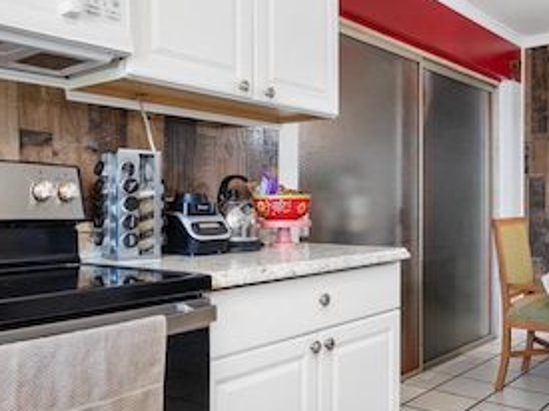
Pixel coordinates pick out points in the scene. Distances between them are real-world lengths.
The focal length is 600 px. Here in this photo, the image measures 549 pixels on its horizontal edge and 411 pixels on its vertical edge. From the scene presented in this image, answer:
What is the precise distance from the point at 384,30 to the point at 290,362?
85.8 inches

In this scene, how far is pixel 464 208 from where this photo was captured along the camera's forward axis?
4.07 m

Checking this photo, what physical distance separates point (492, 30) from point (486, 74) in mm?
390

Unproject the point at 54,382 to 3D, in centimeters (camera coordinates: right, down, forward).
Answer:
(-37, 31, 112)

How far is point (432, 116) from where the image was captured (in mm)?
3736

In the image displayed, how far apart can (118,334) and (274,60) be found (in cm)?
116

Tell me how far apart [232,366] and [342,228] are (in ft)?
5.26

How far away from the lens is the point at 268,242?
93.9 inches

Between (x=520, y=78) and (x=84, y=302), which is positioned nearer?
(x=84, y=302)

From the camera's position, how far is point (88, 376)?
1.17 m

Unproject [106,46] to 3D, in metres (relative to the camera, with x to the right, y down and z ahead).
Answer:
(-0.40, -0.39, 1.58)

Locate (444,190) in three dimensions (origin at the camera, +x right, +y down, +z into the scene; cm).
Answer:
(114, -10, 385)

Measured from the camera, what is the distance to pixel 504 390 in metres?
3.14

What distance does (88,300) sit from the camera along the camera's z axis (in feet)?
4.00

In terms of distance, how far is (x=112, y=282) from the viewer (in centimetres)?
137

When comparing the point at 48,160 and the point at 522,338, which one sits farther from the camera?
the point at 522,338

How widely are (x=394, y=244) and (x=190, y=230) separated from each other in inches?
67.8

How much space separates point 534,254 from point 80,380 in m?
4.19

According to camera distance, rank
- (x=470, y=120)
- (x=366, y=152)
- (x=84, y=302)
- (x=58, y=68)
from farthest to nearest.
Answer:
(x=470, y=120) → (x=366, y=152) → (x=58, y=68) → (x=84, y=302)

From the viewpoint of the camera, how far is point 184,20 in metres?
1.79

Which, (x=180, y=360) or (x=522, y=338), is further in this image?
(x=522, y=338)

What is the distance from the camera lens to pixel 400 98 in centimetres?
344

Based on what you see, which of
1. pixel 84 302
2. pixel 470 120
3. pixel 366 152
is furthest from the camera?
pixel 470 120
